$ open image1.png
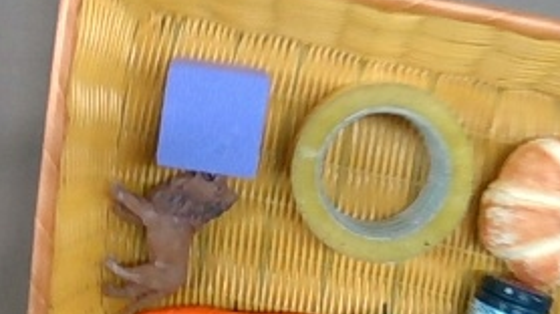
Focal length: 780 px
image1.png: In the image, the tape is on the right.
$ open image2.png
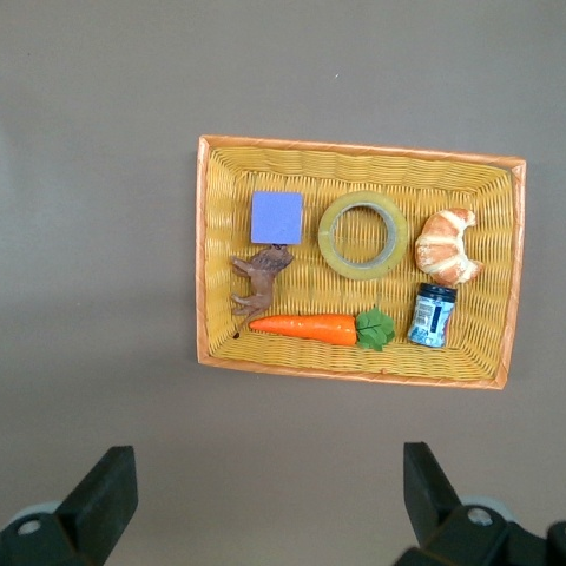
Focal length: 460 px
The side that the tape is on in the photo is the right.
